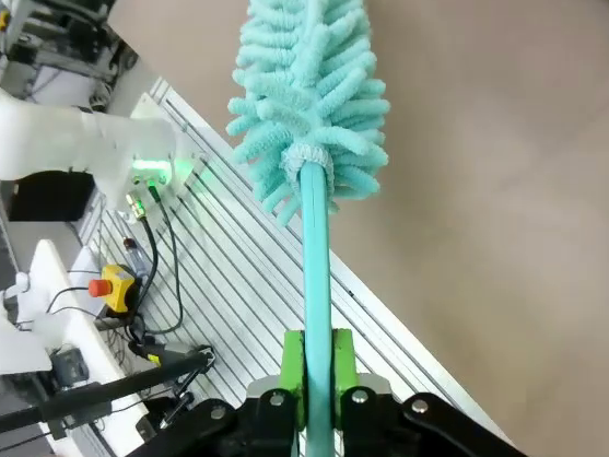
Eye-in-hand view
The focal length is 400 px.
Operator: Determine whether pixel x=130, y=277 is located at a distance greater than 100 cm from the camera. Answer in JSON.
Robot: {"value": false}
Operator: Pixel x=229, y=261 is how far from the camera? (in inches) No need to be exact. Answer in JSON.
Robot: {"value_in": 26}
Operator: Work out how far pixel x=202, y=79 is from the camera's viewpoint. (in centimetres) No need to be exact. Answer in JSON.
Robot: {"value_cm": 55}
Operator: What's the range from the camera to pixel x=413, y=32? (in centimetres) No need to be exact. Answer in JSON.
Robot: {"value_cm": 38}
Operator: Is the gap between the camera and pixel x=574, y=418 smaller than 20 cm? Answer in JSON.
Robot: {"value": false}
